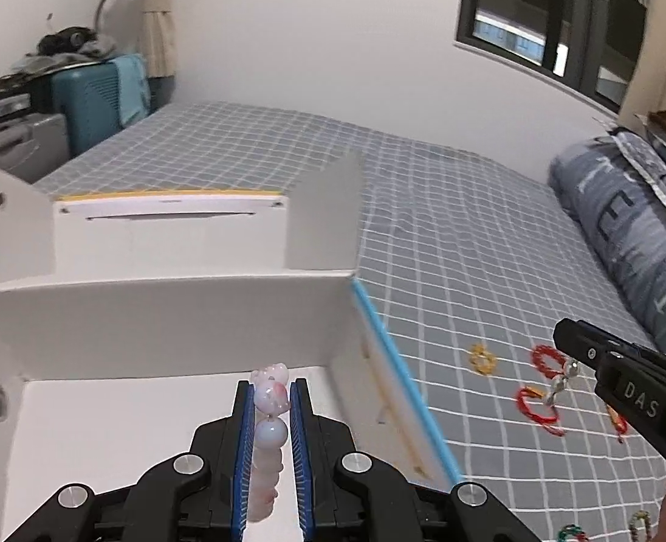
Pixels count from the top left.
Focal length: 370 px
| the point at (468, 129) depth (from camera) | 117 centimetres |
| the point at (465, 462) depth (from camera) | 32 centimetres |
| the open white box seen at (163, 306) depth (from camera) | 28 centimetres |
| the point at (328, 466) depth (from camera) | 7 centimetres |
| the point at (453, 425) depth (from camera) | 36 centimetres |
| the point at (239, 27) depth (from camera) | 106 centimetres |
